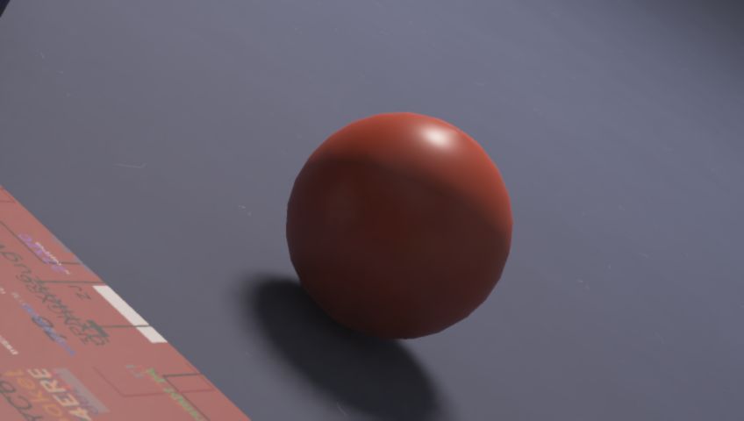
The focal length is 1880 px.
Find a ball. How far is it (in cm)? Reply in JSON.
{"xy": [399, 225], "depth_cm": 44.4}
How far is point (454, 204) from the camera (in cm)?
44.7
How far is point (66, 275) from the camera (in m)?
0.328
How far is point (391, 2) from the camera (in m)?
0.916
